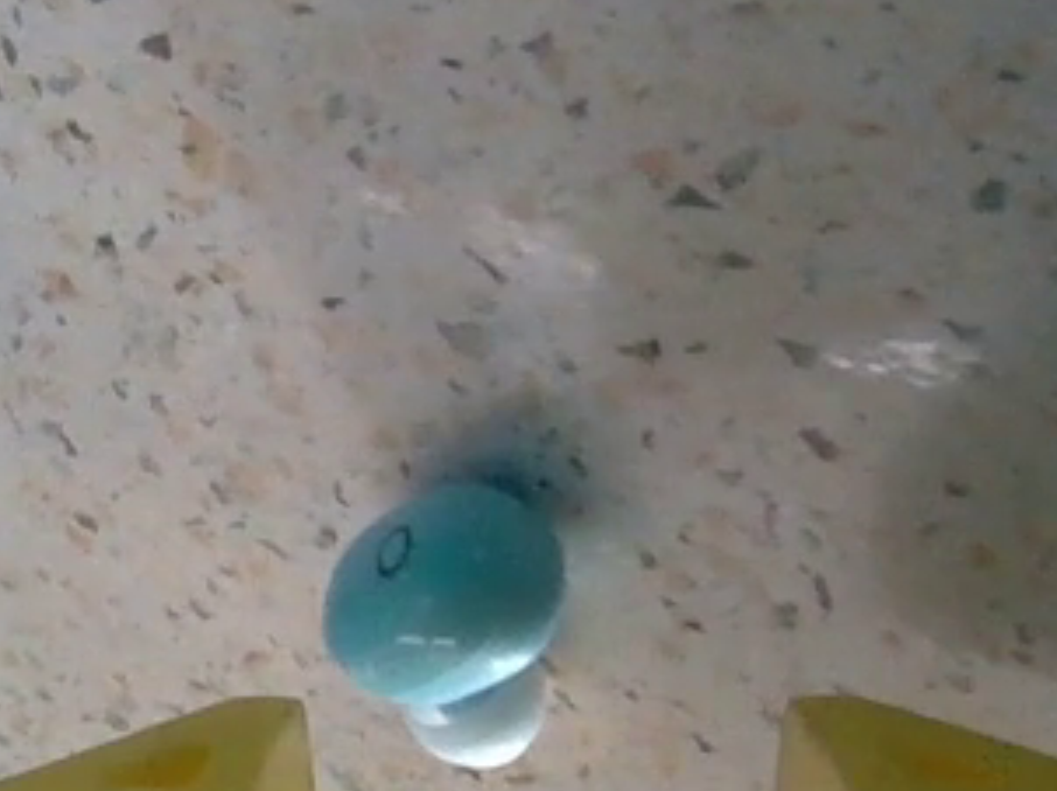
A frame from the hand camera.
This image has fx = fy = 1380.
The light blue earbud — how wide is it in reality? roughly 0.018 m
